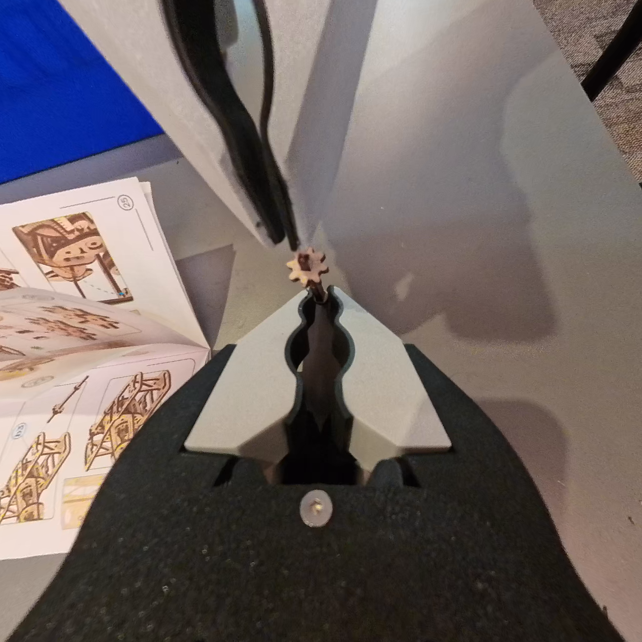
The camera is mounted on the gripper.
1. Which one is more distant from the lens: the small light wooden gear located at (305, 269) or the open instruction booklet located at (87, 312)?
The open instruction booklet.
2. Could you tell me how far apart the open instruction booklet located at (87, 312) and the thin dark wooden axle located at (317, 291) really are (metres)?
~0.117 metres.
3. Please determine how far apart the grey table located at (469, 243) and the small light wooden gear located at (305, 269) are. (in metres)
~0.100 metres.
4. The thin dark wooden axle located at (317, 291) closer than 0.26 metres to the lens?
Yes.
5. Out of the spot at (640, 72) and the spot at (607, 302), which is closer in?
The spot at (607, 302).
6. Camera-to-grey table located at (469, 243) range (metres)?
~0.152 metres.
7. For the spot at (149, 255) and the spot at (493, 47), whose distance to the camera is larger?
The spot at (493, 47).
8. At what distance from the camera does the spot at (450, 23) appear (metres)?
~0.194 metres.
